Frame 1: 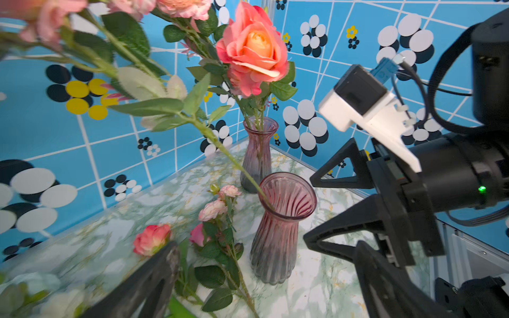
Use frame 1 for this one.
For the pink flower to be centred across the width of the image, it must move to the right.
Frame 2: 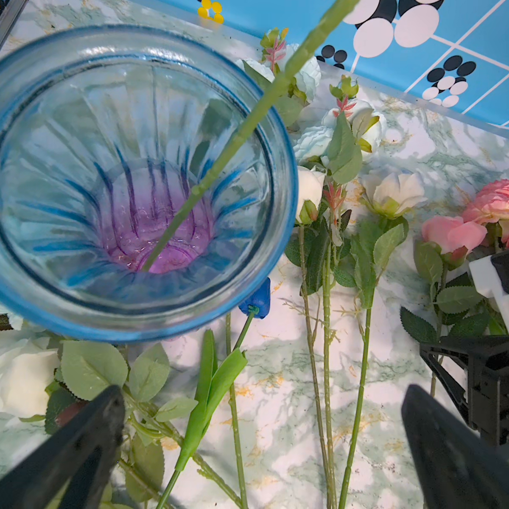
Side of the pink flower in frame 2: right.
